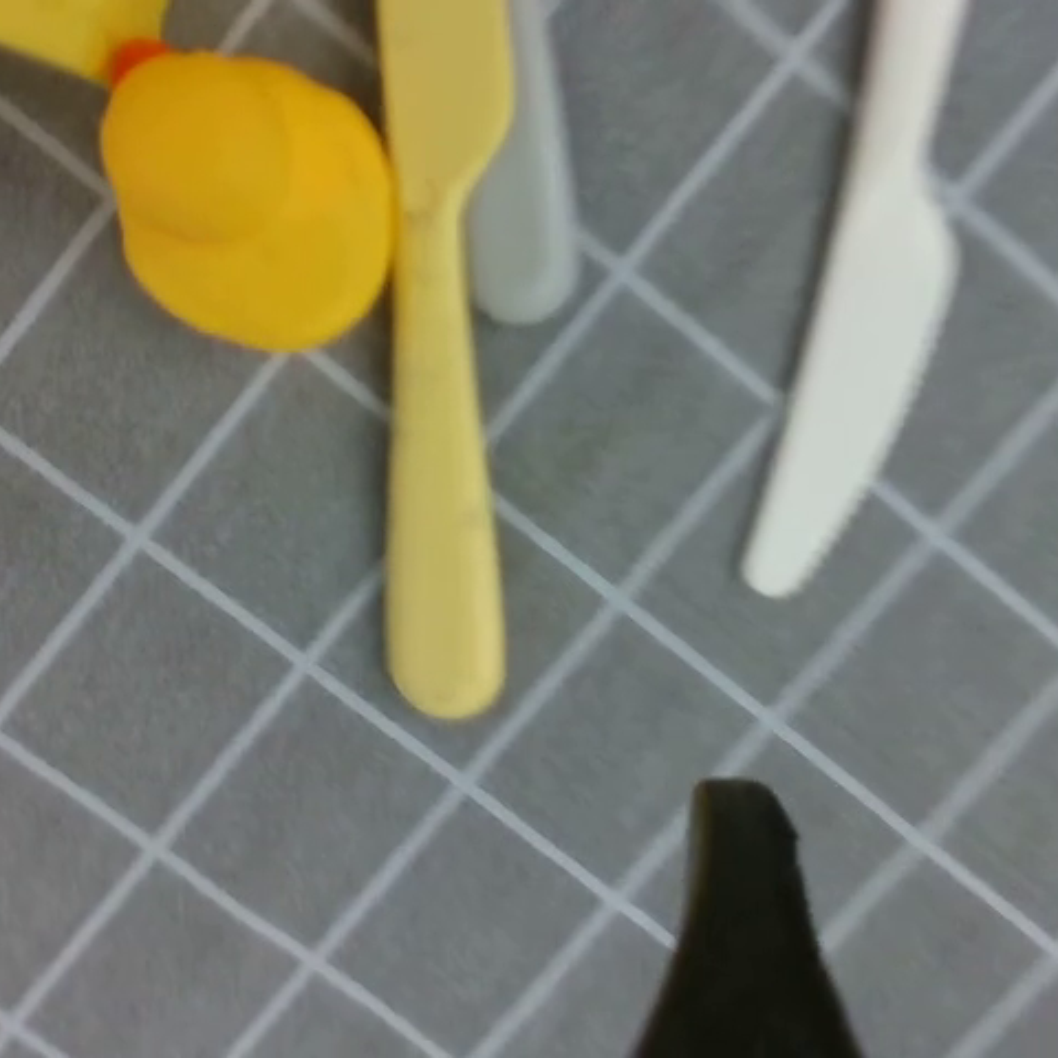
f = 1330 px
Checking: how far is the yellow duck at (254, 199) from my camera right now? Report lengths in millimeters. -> 213 millimeters
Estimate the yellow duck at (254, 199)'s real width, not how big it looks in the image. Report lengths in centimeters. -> 4.7 centimeters
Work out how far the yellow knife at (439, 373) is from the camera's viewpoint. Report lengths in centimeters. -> 24.1 centimeters
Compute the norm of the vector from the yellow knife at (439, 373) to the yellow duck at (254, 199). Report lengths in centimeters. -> 4.6 centimeters
